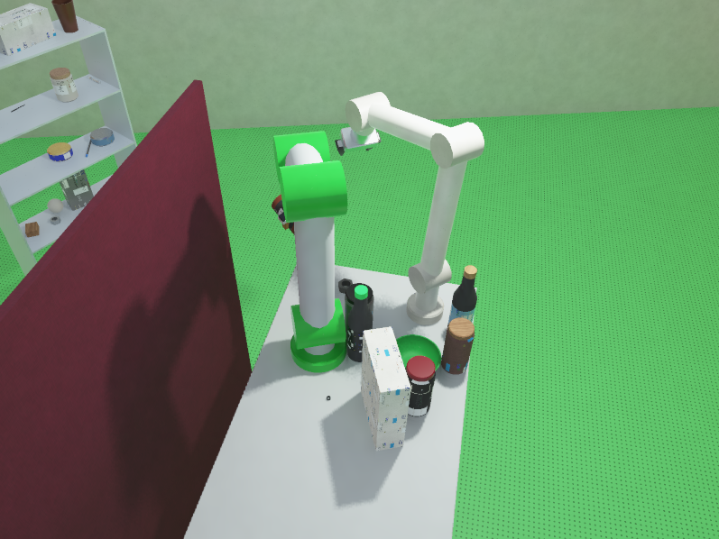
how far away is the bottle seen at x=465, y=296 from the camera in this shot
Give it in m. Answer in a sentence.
From where the picture was taken, the bottle seen at x=465, y=296 is about 1.49 m away.
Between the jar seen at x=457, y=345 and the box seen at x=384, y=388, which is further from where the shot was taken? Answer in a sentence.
For the box seen at x=384, y=388 versus the jar seen at x=457, y=345, the deeper object is the jar.
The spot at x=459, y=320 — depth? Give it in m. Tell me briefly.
The spot at x=459, y=320 is at a depth of 1.45 m.
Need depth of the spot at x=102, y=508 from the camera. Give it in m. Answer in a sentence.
The distance between the lens and the spot at x=102, y=508 is 1.32 m.
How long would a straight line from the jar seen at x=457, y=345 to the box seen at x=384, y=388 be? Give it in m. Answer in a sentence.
The direct distance between the jar seen at x=457, y=345 and the box seen at x=384, y=388 works out to 0.29 m.
